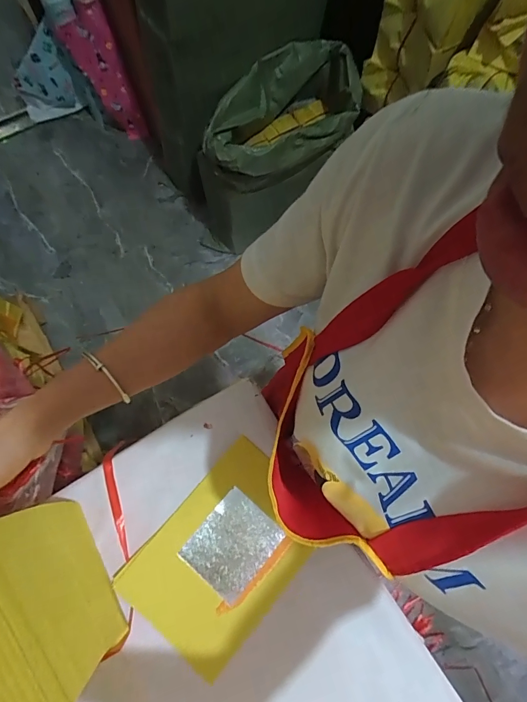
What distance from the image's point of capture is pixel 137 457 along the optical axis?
0.490 m

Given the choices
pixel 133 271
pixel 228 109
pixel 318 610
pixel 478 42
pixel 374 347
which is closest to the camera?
pixel 374 347

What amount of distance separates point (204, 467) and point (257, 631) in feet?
0.643

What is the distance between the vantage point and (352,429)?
242 millimetres

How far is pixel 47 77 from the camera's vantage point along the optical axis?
1.500 meters

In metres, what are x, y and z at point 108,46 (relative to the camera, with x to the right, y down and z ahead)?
(-0.570, -1.117, 1.376)

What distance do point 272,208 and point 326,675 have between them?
140.2 cm

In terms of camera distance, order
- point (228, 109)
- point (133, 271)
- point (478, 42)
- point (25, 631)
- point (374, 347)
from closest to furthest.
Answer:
point (374, 347)
point (25, 631)
point (478, 42)
point (228, 109)
point (133, 271)

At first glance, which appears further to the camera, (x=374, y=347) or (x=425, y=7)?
(x=425, y=7)

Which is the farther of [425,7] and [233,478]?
[425,7]

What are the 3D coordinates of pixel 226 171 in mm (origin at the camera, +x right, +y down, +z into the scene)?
(-108, -527, 1104)

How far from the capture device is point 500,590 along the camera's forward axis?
18.8 centimetres

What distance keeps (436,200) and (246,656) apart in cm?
49.9

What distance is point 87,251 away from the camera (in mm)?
1603

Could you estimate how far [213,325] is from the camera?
357 millimetres

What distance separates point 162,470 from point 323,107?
4.988ft

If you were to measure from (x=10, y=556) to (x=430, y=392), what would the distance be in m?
0.370

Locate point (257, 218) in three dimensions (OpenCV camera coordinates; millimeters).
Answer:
(-22, -528, 1495)

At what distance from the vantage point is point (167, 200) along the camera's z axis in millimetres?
1663

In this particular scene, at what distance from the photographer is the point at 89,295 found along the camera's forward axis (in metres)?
1.527

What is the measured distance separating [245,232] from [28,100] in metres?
1.124

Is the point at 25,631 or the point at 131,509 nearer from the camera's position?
the point at 25,631

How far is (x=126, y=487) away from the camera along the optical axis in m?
0.481
